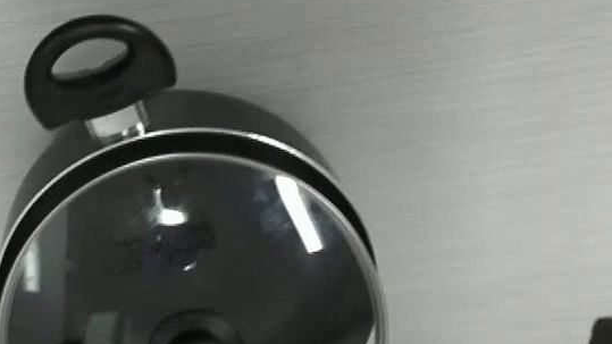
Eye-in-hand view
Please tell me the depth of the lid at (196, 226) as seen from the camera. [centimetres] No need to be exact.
49 centimetres
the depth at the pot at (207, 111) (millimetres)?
497 millimetres
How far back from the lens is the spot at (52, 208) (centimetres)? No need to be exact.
47 centimetres
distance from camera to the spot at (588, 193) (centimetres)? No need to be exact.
66 centimetres
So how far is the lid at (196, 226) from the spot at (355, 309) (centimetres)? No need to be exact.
12 centimetres
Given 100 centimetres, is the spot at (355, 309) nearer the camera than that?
yes
